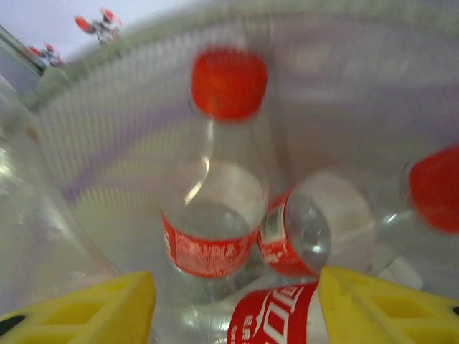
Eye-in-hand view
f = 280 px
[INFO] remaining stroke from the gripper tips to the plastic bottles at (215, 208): 5.0 centimeters
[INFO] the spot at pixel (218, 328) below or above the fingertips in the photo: below
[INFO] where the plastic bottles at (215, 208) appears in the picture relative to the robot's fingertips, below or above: above
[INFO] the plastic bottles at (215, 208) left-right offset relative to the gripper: left by 1.0 centimeters
